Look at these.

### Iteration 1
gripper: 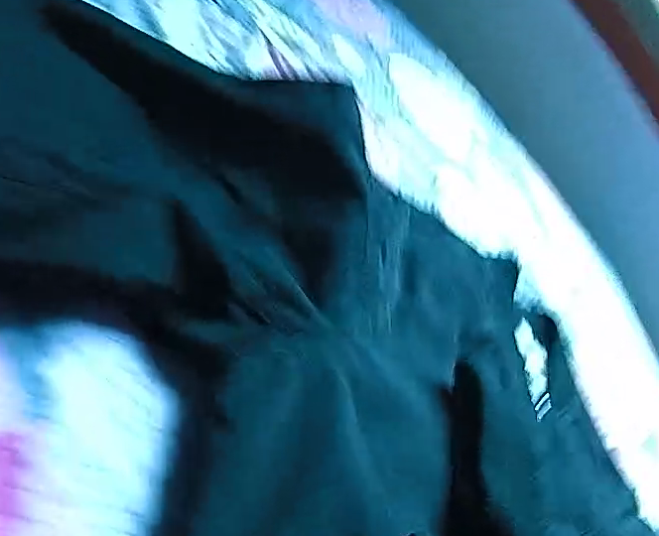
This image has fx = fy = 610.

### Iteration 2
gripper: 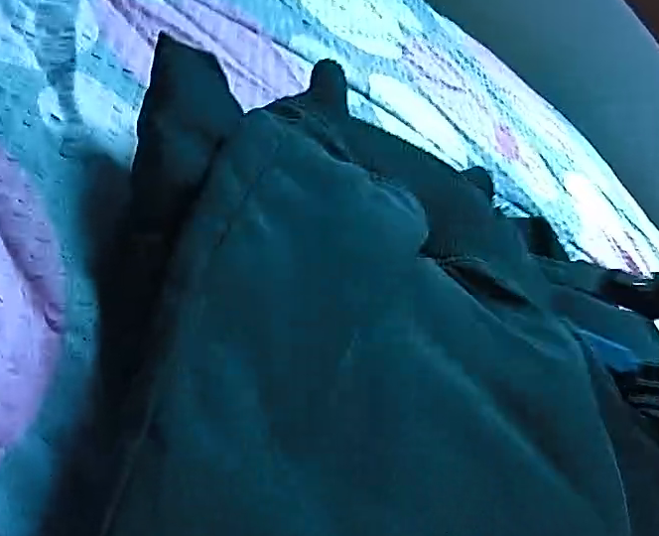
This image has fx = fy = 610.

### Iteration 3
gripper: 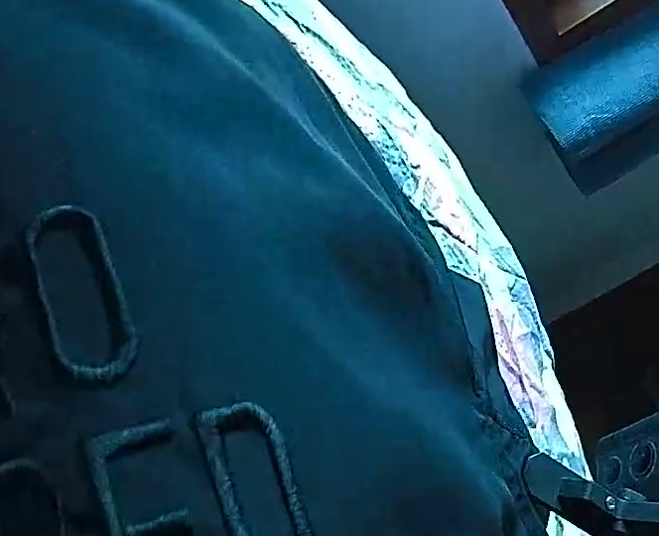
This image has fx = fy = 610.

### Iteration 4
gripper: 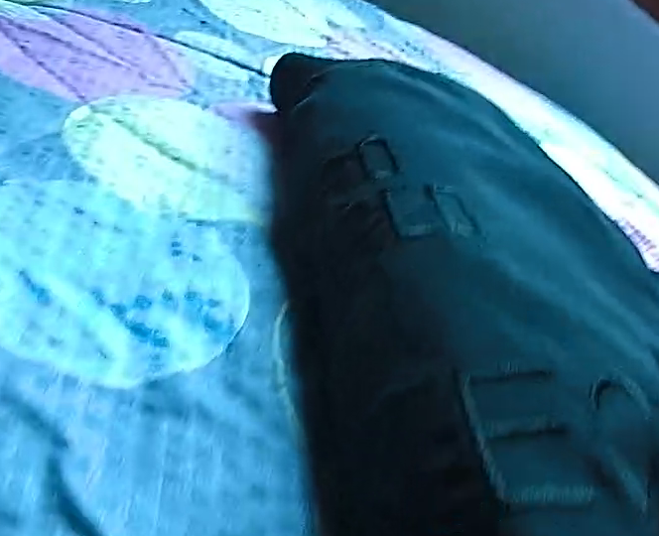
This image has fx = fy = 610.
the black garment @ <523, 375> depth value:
14.1 centimetres
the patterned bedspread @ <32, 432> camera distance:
12.9 centimetres
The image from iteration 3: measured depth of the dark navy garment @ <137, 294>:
9.2 centimetres
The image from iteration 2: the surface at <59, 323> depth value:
14.2 centimetres
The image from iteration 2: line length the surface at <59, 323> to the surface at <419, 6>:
52.0 centimetres
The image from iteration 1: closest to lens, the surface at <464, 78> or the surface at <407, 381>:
the surface at <407, 381>
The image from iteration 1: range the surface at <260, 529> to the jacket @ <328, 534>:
2.3 centimetres
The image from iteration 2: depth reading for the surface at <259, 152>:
18.2 centimetres
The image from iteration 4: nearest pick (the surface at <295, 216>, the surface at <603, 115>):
the surface at <295, 216>
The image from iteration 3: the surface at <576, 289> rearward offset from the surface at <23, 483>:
191.6 centimetres
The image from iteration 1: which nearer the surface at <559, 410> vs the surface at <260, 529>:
the surface at <260, 529>
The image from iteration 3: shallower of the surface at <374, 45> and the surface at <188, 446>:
the surface at <188, 446>
